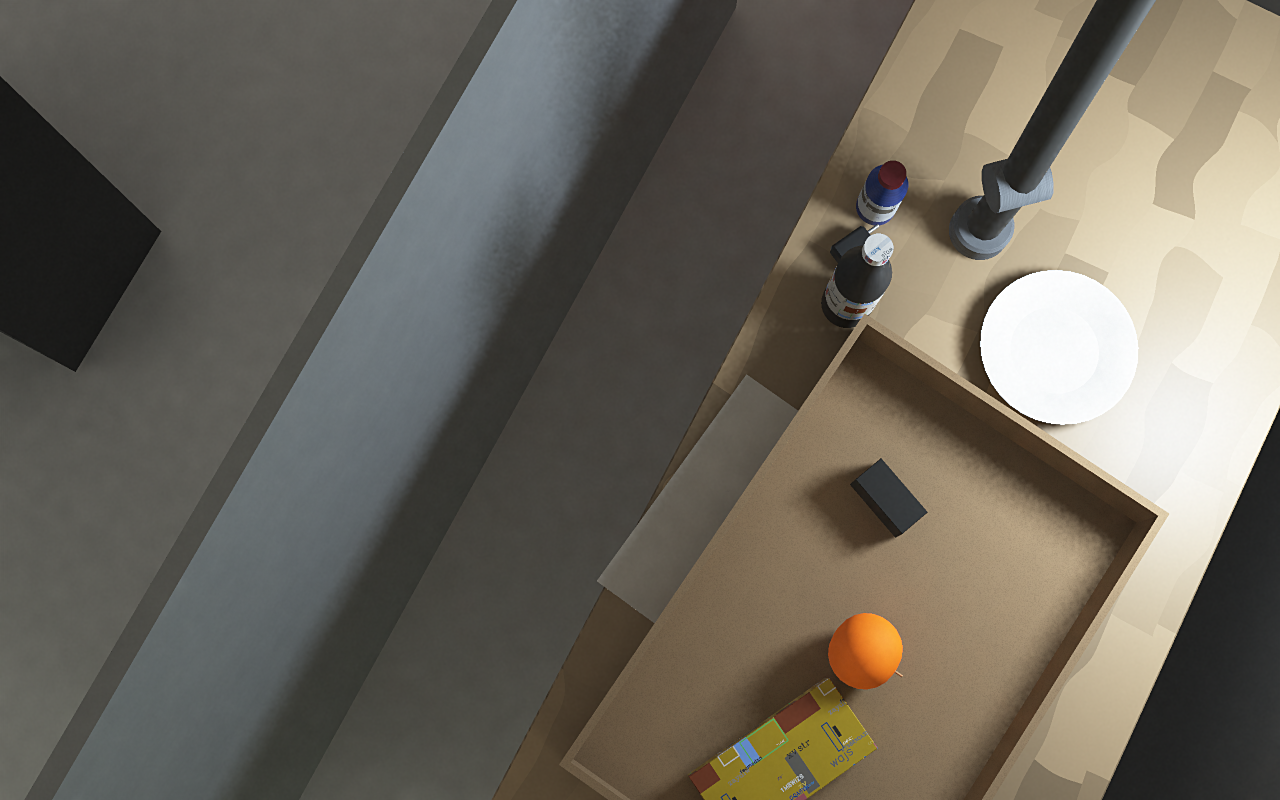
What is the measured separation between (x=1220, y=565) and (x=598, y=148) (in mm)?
1031

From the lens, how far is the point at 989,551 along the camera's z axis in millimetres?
1706

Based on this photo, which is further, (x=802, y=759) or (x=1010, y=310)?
(x=1010, y=310)

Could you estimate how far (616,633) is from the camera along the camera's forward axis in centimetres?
168.9

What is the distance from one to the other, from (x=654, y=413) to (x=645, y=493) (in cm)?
13.3

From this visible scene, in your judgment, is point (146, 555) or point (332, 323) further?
point (146, 555)

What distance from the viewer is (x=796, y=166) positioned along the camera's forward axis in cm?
253.8

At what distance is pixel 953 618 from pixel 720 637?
10.44 inches

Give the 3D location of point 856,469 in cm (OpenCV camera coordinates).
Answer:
(25.0, 8.0, 172.3)

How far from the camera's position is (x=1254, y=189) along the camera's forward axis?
179.2 cm

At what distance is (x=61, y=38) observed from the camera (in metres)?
2.570

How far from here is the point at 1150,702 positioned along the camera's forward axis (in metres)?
2.055

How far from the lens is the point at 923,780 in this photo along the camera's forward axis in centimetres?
165.9

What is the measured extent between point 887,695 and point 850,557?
15.9cm

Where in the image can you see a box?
(788,751)

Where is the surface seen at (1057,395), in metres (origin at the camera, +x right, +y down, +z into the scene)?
(0.486, -0.005, 1.739)

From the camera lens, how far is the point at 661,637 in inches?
66.36

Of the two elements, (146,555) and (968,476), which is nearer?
(968,476)
